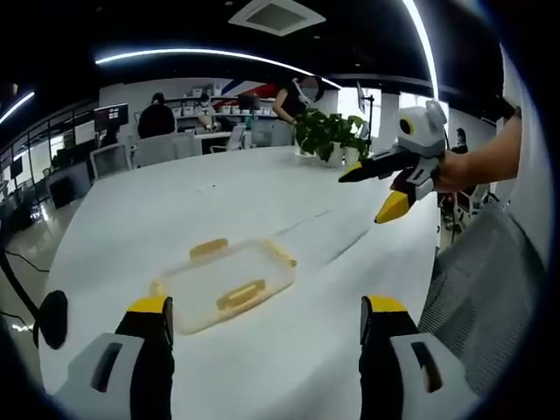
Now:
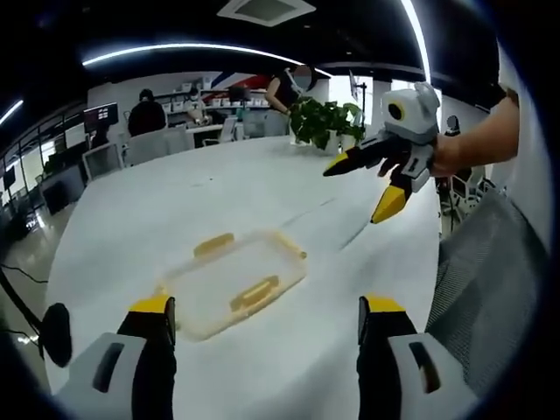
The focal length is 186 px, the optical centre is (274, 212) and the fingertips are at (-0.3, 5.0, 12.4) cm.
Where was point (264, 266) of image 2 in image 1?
[254, 271]
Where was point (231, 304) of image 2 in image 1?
[217, 303]
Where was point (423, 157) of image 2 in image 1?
[428, 167]
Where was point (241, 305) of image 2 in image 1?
[227, 305]
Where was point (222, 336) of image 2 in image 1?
[209, 332]
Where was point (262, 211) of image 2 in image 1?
[259, 219]
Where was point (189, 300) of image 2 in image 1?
[182, 297]
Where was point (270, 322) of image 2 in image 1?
[254, 323]
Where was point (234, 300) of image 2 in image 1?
[221, 300]
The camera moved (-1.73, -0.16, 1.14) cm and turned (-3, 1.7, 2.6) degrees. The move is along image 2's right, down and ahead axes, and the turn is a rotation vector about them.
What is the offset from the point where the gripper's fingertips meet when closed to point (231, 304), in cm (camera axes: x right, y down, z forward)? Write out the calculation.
Same point in image 1: (217, 303)
Lens distortion: too large to triangulate
Depth ≈ 16.1 cm
Right of the camera ≈ -4.2 cm
Down from the camera ≈ 9.0 cm
Offset = (right, down, depth) - fingertips = (-4.2, 9.0, 16.1) - (-0.3, 5.0, 12.4) = (-3.9, 4.0, 3.7) cm
Between the fingers? no
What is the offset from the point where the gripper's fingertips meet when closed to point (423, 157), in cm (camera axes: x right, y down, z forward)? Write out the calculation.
Same point in image 1: (428, 167)
Lens distortion: too large to triangulate
Depth ≈ 17.2 cm
Right of the camera ≈ 19.0 cm
Down from the camera ≈ -7.0 cm
Offset = (right, down, depth) - fingertips = (19.0, -7.0, 17.2) - (-0.3, 5.0, 12.4) = (19.3, -12.0, 4.8) cm
Between the fingers? no
